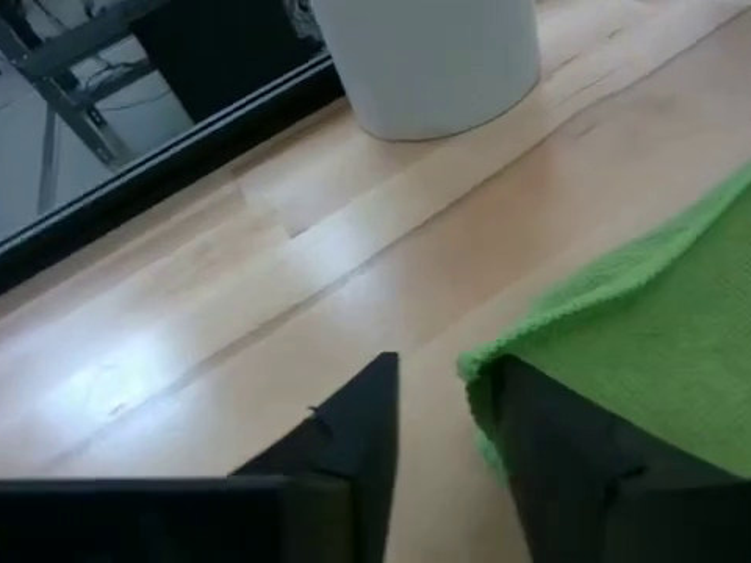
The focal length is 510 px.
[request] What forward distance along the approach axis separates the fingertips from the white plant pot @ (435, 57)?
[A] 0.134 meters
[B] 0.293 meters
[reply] A
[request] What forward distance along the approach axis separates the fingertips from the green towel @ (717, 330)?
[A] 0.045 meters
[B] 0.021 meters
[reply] B
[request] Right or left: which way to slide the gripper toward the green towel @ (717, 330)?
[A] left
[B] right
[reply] B
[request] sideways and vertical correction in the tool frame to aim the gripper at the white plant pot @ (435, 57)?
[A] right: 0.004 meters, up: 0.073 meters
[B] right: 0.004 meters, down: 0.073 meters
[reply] A
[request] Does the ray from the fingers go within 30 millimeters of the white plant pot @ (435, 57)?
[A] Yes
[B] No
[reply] B
